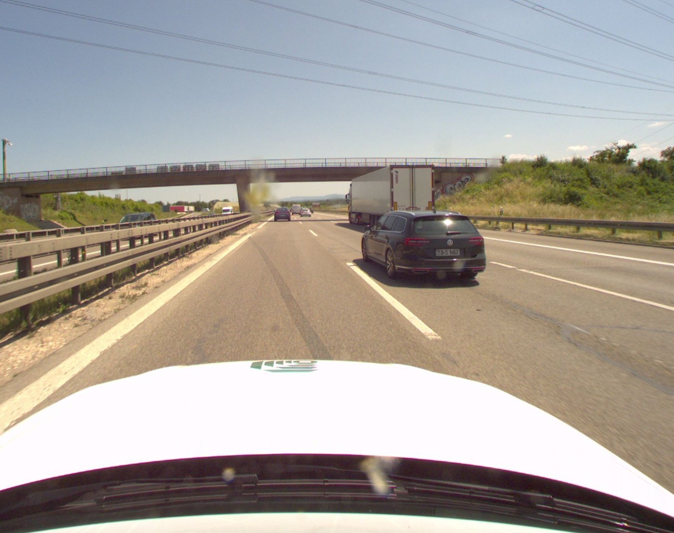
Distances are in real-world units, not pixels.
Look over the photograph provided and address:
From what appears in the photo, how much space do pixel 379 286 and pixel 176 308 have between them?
3921 millimetres

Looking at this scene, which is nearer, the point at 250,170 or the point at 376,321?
the point at 376,321

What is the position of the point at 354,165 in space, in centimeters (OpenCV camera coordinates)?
(205, -1297, 5284)

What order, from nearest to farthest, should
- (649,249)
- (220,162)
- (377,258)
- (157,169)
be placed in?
(377,258), (649,249), (220,162), (157,169)

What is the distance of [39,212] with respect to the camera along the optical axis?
48.1 metres

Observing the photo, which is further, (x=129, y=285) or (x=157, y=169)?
(x=157, y=169)

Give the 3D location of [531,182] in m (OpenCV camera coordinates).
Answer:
(18.52, -8.23, 42.34)

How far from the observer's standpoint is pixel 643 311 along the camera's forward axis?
665 centimetres

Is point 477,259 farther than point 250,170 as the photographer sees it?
No

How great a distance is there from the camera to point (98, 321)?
18.3ft

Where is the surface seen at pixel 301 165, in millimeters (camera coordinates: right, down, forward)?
(-4438, -11796, 47210)

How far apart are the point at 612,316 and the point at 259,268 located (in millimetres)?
7216

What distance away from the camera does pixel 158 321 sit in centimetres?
564

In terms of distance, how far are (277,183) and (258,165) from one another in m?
3.67

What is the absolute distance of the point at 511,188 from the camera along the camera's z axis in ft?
136

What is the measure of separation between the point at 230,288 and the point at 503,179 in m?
41.4

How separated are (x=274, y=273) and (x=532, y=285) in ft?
17.6

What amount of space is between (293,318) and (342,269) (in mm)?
4656

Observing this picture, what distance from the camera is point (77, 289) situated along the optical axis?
6421mm

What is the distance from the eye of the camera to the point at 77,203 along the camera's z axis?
2531 inches

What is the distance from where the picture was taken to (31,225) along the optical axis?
4444cm

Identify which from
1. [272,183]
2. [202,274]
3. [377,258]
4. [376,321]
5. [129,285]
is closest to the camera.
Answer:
[376,321]

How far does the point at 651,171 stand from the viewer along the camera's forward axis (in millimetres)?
50721
